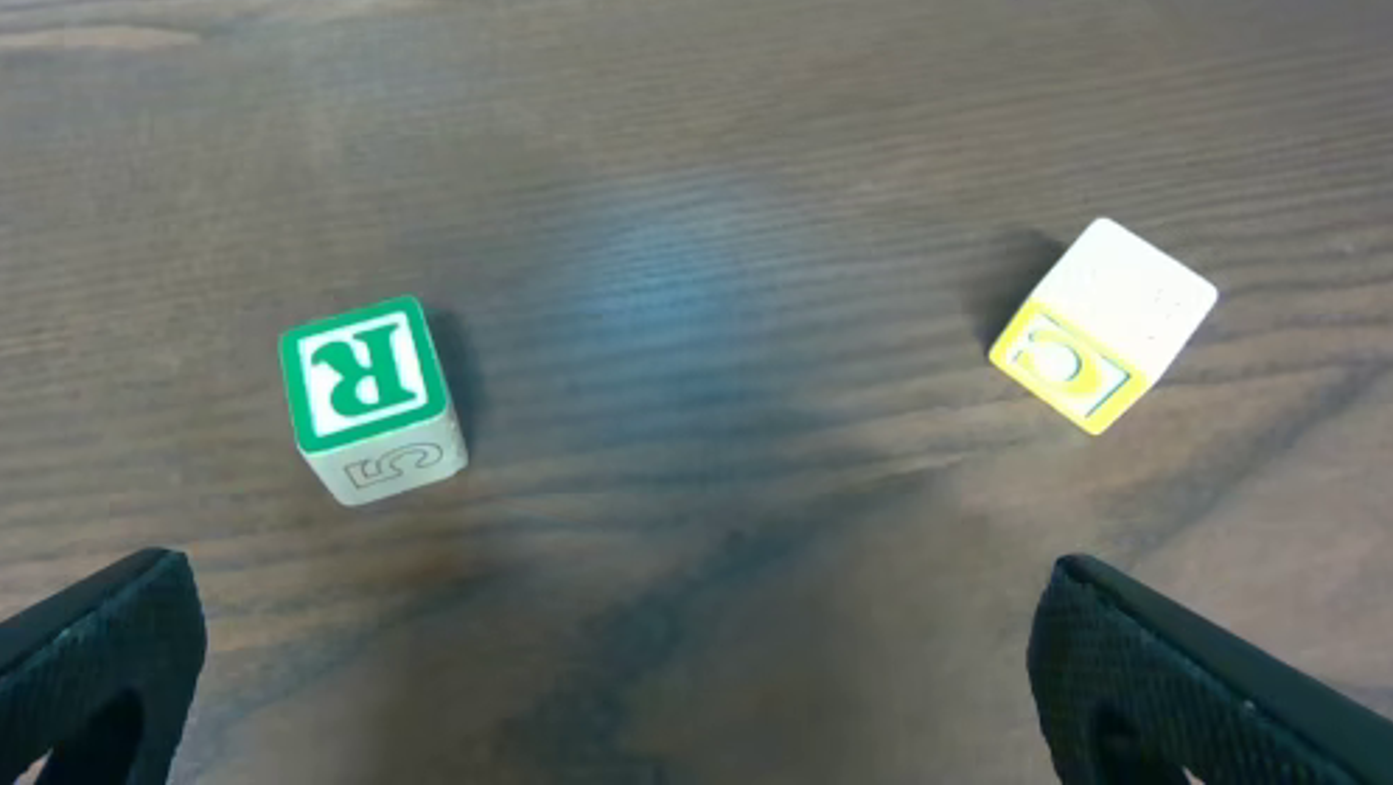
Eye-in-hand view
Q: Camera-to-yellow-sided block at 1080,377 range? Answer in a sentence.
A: The depth at the yellow-sided block at 1080,377 is 19.8 cm.
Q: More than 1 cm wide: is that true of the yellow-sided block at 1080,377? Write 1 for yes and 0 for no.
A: 1
